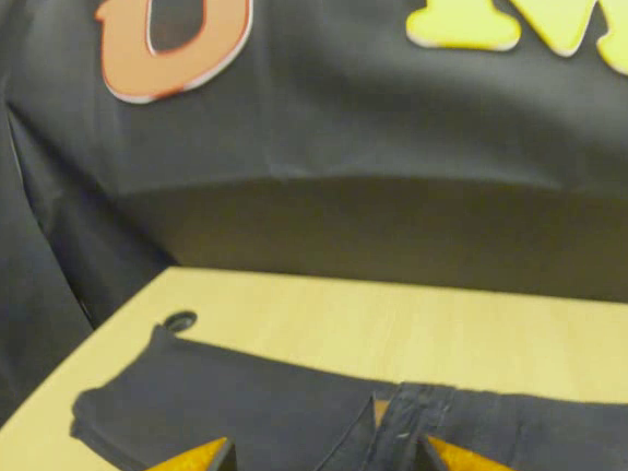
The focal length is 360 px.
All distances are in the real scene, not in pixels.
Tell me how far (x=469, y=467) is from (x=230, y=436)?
24.5cm

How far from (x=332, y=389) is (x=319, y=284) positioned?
249 mm

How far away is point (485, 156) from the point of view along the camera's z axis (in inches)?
14.58

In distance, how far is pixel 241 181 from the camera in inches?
20.12

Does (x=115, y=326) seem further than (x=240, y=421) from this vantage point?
Yes

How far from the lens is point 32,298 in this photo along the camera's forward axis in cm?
61.6

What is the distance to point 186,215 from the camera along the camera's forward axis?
0.569m

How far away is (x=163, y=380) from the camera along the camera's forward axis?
34.5 centimetres

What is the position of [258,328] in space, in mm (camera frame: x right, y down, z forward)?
(-75, 139, 448)

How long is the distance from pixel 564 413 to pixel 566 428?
0.061 feet

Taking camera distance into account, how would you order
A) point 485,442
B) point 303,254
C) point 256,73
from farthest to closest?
point 303,254
point 256,73
point 485,442

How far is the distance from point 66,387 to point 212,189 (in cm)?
39.6

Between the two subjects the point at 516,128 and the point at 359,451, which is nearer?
the point at 359,451

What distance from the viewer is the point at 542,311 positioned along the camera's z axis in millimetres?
402

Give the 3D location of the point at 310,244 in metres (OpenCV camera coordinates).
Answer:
(-0.005, 0.015, 0.530)

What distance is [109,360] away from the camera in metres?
0.396

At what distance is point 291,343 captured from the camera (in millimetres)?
411
